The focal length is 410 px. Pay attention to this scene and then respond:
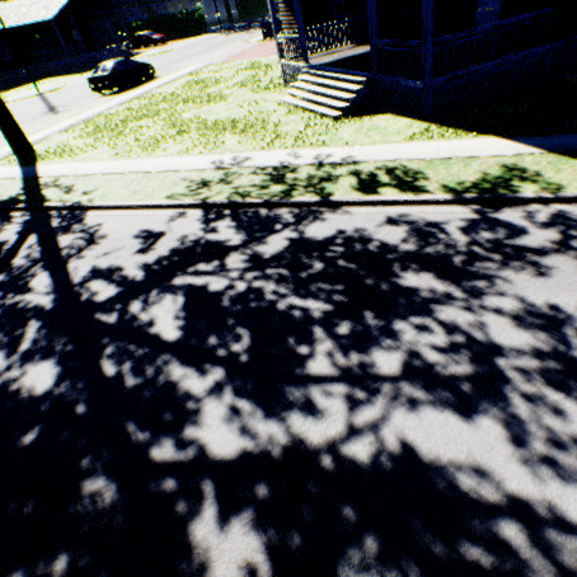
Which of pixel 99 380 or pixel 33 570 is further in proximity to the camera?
pixel 99 380

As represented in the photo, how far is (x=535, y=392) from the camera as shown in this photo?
4.18 meters

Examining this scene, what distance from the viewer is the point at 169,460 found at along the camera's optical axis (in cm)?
453

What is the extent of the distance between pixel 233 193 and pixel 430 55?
21.9 ft

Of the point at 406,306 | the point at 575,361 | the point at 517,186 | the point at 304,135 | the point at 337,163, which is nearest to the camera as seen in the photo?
the point at 575,361

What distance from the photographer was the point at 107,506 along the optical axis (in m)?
4.25

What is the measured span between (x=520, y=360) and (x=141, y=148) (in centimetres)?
1439

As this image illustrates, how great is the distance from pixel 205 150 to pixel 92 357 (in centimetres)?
912

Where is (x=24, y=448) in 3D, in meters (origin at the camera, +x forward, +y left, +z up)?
(5.11, 3.11, -1.90)

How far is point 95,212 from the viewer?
432 inches

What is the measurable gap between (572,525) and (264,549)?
2.62 m

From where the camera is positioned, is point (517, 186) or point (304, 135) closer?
point (517, 186)

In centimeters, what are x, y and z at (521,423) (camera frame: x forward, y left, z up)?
(394, -239, -138)

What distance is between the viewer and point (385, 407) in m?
4.45

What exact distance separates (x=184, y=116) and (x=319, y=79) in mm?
6235

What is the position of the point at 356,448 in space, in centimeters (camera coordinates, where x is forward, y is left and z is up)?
(415, -71, -166)

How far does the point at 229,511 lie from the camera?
393cm

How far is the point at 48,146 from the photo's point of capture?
59.2ft

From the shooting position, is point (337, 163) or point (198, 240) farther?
point (337, 163)

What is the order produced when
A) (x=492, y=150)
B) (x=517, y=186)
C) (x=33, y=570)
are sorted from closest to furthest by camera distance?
(x=33, y=570) → (x=517, y=186) → (x=492, y=150)

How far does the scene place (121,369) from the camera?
587 centimetres

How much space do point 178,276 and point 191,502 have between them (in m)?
4.34

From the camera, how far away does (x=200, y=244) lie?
844cm
